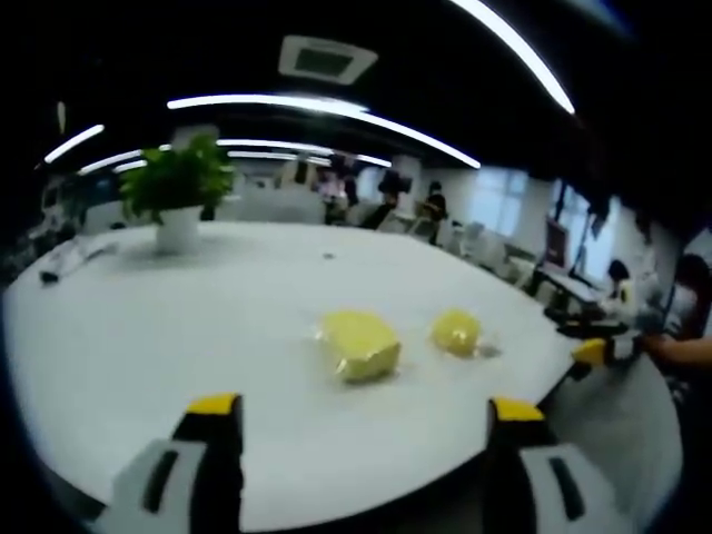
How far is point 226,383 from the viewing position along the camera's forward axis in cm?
19.4

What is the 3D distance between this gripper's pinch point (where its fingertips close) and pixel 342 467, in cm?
9.5

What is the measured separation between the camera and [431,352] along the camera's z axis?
0.321m

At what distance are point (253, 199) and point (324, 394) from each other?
3.961 feet

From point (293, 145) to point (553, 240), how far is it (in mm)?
5912

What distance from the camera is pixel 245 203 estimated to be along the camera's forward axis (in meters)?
1.078

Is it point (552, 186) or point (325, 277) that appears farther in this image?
point (552, 186)

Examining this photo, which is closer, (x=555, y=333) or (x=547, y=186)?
(x=555, y=333)

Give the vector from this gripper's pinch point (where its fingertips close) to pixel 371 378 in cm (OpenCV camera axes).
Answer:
(0.8, 5.1, 12.8)

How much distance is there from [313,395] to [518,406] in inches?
7.42

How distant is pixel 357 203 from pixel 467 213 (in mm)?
3180

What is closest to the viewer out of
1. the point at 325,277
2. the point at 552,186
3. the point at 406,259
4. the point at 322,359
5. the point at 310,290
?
the point at 322,359

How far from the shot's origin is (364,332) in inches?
10.60

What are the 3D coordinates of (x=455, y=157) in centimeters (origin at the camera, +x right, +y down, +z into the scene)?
(223.5, -330.1, 482.3)

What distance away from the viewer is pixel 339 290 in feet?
1.502

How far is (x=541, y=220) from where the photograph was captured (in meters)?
3.313

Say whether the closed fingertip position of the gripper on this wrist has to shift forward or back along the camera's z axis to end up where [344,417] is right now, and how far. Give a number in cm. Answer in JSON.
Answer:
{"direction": "forward", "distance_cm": 7.1}

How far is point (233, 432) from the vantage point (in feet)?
0.221

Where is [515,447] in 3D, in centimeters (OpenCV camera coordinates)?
(5.4, 5.7, 5.7)

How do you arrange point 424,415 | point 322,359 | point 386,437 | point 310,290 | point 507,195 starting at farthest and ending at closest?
point 507,195
point 310,290
point 322,359
point 424,415
point 386,437

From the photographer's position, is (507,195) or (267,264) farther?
(507,195)

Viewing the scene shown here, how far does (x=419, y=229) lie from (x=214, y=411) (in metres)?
3.250

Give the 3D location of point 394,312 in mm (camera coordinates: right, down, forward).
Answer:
(52, 40, 420)

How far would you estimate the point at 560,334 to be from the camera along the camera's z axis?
467mm

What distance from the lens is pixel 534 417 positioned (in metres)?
0.070

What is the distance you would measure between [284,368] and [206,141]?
0.593 m

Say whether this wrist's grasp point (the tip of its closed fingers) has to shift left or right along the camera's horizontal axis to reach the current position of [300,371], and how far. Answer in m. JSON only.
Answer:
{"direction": "left", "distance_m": 0.070}
